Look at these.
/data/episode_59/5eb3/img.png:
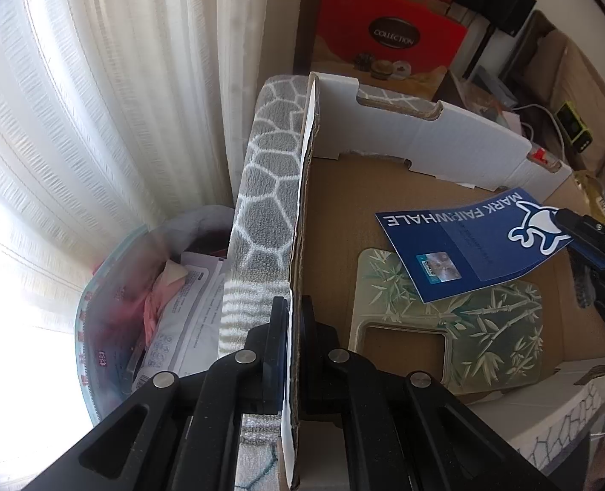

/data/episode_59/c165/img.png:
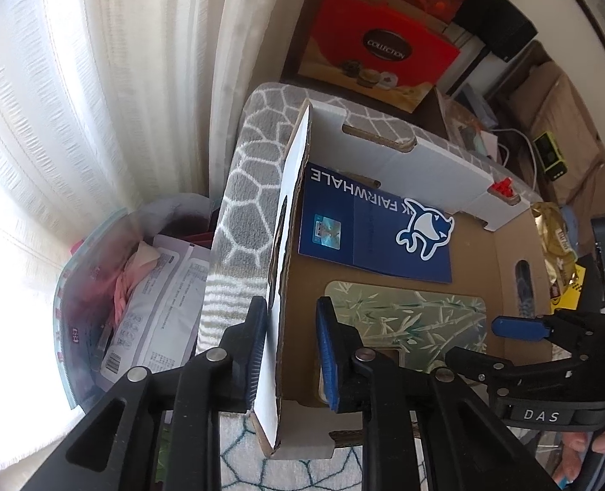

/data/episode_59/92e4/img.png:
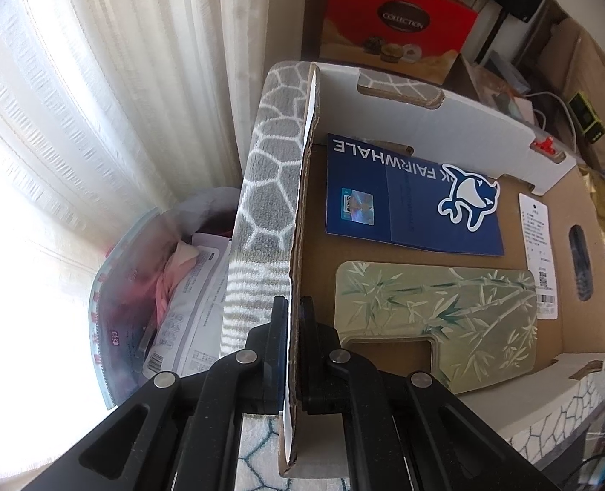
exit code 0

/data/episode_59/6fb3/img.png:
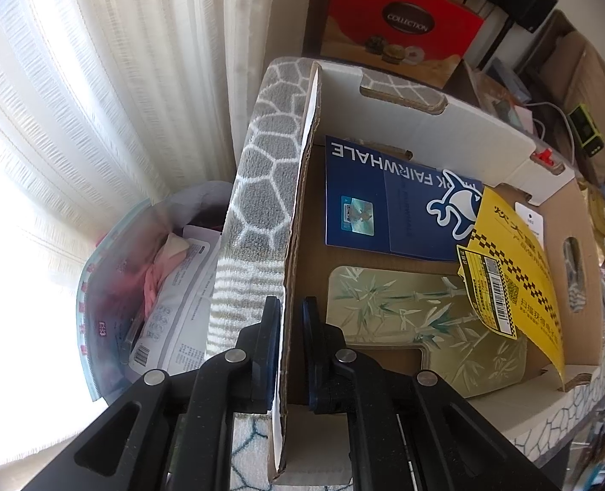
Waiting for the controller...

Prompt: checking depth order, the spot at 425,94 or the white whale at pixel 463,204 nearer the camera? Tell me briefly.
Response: That's the white whale at pixel 463,204.

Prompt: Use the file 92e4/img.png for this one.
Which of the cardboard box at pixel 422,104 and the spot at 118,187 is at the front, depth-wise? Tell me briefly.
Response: Going with the cardboard box at pixel 422,104.

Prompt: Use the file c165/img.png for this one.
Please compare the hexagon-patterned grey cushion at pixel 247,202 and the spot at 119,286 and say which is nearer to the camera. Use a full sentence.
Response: The hexagon-patterned grey cushion at pixel 247,202 is nearer the lens.

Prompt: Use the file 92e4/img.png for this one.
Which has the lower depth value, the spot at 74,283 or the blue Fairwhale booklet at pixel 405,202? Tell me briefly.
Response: The blue Fairwhale booklet at pixel 405,202, I think.

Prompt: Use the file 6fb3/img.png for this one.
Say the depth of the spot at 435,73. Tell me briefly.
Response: About 47.5 cm from the camera.

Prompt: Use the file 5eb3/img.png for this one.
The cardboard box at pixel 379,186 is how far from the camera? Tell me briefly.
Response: Looks like 16.5 cm.

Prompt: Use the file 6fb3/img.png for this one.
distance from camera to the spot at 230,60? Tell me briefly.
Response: Its depth is about 20.9 cm.

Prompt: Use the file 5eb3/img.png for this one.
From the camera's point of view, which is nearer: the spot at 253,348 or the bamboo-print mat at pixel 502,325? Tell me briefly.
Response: Going with the spot at 253,348.

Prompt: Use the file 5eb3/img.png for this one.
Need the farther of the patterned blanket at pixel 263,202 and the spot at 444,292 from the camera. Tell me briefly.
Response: The patterned blanket at pixel 263,202 is further away.

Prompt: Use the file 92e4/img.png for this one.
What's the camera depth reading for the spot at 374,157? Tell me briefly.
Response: Maybe 16.2 cm.

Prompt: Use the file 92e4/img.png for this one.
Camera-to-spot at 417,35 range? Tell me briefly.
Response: Somewhere near 39.1 cm.

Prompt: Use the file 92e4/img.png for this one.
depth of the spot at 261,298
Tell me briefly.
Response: Roughly 14.0 cm from the viewpoint.

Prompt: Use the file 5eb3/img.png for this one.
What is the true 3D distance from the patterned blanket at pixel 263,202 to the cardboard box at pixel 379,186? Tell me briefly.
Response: Somewhere around 7.6 cm.

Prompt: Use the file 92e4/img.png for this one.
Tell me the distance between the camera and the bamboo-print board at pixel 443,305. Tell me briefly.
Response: 13.2 cm.

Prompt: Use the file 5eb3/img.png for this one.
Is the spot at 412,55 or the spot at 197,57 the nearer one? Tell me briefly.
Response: Looks like the spot at 197,57.

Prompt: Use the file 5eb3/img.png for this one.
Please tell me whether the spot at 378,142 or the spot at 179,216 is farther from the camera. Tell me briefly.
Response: I think the spot at 179,216.

